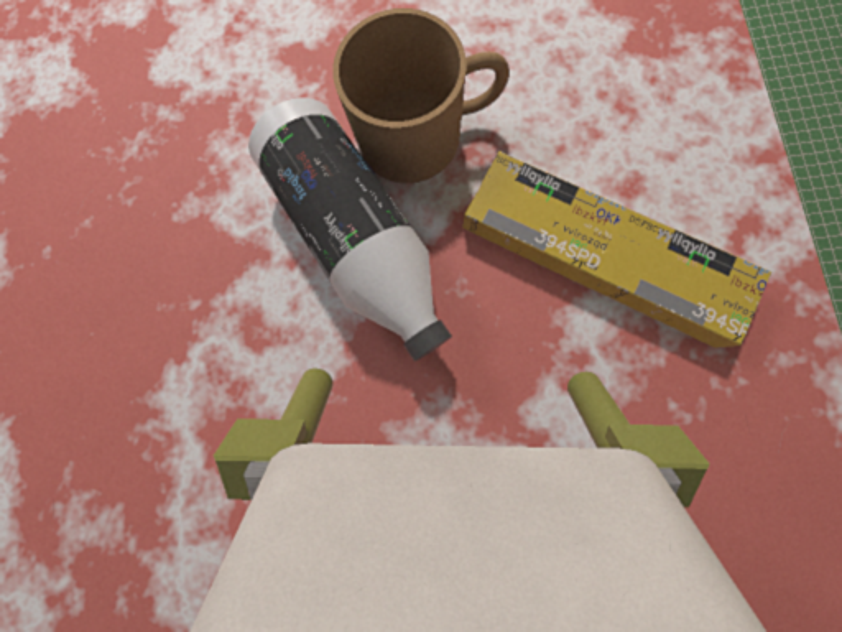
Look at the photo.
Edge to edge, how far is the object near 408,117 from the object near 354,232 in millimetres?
4 millimeters.
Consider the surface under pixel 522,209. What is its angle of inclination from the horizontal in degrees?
0 deg.
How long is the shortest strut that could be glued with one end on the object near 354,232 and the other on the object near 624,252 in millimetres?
38 millimeters.
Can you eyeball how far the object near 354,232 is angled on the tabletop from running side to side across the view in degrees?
57 deg.
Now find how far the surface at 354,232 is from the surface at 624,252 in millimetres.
181 millimeters.
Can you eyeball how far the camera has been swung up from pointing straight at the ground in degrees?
9 deg.
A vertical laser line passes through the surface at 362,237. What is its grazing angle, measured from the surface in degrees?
88 deg.
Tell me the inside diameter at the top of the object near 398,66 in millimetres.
77 millimeters.
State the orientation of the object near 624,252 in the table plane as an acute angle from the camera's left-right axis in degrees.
28 deg.
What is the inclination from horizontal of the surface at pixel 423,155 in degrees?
89 deg.
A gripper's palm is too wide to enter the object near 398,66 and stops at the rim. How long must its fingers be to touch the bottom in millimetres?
67 millimeters.
